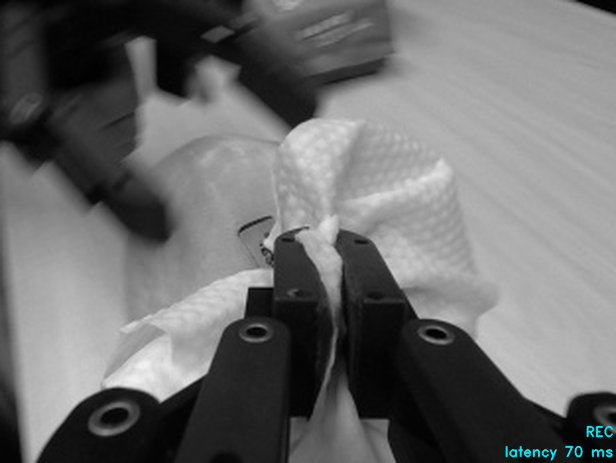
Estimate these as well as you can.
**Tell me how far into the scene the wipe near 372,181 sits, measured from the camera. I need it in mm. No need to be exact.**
Its depth is about 128mm.

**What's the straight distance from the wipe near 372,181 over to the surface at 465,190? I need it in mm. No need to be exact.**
Roughly 181mm.

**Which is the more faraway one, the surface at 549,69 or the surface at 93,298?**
The farther one is the surface at 549,69.

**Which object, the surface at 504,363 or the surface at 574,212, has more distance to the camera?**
The surface at 574,212 is farther.

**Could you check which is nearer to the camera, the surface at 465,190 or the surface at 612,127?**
I'd say the surface at 465,190.

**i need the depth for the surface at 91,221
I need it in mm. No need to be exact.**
269mm.

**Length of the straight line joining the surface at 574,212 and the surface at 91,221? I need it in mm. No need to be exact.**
I get 304mm.

